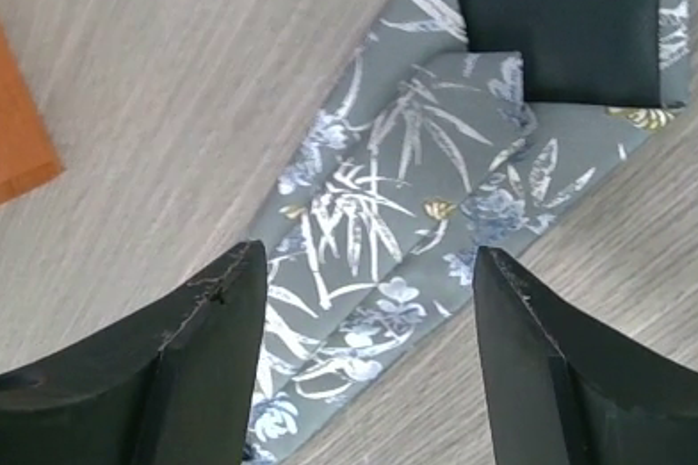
Q1. Does reaching the fabric @ (426, 163) mean moving the hand left or right?
A1. right

Q2. Depth of the fabric @ (426, 163) from the viewer (cm)? Number only.
A2. 20.3

